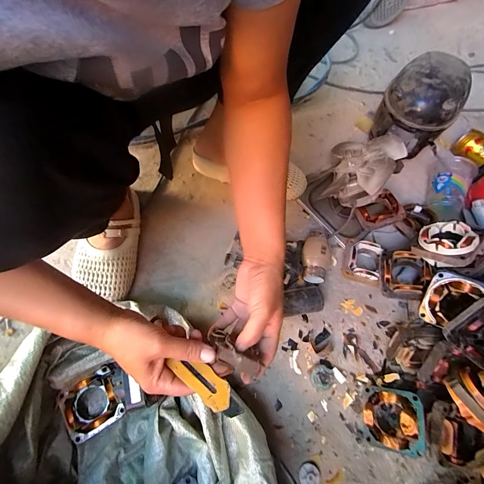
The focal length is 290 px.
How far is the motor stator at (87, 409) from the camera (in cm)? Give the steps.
Endpoints: (63, 421), (123, 384)
Real size: about 10.9 cm
Size in the image = sqrt((123 - 63)^2 + (421 - 384)^2) = 70 px
Distance = focal length * real size / size in the image = 290 * 10.9 / 70 = 45.2 cm
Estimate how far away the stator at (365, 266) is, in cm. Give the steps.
Endpoints: (366, 240), (360, 282)
Real size: about 8.2 cm
Size in the image = sqrt((366 - 360)^2 + (282 - 240)^2) = 42 px
Distance = focal length * real size / size in the image = 290 * 8.2 / 42 = 56.6 cm
